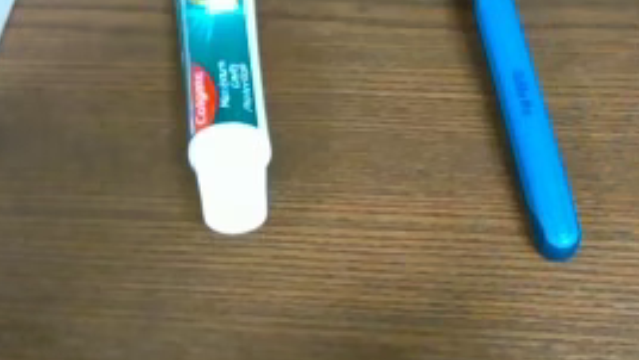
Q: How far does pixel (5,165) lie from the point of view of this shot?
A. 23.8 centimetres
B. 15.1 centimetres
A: A
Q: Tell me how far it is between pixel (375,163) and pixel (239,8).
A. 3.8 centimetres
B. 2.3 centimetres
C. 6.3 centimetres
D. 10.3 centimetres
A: C
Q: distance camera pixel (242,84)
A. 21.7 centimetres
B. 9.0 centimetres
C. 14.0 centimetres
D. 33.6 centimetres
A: A
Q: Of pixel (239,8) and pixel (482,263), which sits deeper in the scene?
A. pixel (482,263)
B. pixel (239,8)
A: B
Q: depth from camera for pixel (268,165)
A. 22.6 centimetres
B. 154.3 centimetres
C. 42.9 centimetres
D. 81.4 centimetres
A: A
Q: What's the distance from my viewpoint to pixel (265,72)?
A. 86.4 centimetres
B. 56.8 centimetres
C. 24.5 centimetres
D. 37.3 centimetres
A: C
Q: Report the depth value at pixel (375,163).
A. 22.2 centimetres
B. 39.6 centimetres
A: A
